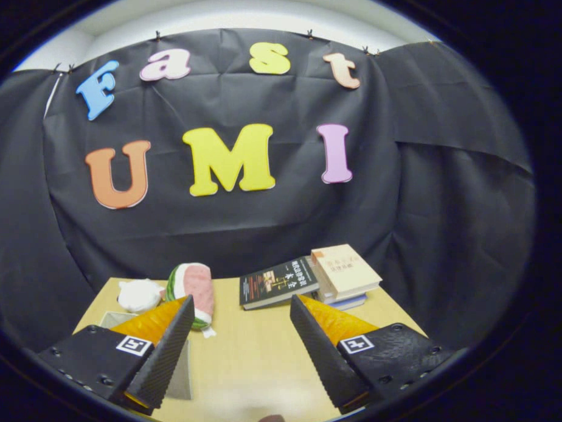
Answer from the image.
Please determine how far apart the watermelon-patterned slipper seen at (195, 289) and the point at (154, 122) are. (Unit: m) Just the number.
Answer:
0.749
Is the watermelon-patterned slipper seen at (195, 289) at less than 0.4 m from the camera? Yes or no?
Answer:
No
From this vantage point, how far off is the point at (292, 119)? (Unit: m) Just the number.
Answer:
0.753
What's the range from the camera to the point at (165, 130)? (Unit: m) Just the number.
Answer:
0.623
